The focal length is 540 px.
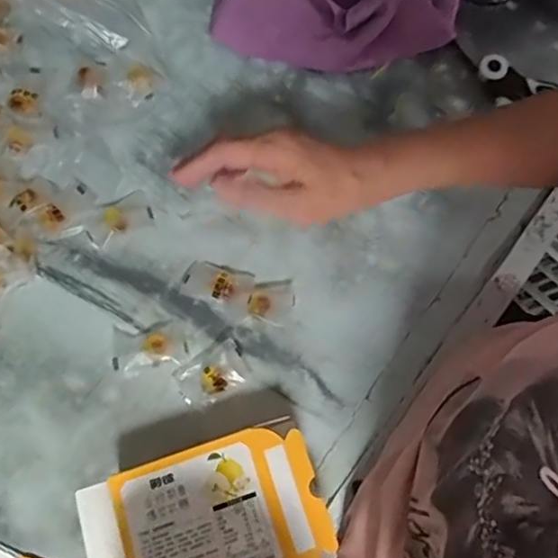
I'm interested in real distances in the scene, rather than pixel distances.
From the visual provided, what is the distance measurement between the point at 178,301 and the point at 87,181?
5.18 inches

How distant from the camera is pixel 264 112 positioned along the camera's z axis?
0.47 metres

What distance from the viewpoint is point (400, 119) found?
49.6 cm

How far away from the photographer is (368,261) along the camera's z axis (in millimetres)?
461

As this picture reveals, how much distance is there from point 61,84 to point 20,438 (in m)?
0.30

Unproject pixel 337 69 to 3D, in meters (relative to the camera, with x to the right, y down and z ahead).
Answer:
(0.053, -0.192, 0.497)

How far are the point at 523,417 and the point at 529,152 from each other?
0.615 feet

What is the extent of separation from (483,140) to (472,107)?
135 millimetres

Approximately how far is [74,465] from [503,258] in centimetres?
38.7

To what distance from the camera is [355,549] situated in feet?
1.27

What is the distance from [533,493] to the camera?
26.7cm

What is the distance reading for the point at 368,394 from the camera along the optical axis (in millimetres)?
434

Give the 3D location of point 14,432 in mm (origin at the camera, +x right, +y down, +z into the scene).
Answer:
(-203, 118, 409)

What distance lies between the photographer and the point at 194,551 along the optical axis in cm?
36.4

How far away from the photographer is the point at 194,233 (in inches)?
17.83

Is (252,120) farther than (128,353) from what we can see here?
Yes

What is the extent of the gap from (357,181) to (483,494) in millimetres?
201

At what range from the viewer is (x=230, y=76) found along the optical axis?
488mm

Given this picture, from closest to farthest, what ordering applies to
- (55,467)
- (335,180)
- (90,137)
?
(335,180) → (55,467) → (90,137)

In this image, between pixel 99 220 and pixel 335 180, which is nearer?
pixel 335 180

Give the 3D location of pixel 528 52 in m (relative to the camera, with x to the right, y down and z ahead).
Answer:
(0.233, -0.212, 0.513)

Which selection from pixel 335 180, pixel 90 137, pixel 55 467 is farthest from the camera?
pixel 90 137

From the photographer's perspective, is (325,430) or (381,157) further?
(325,430)
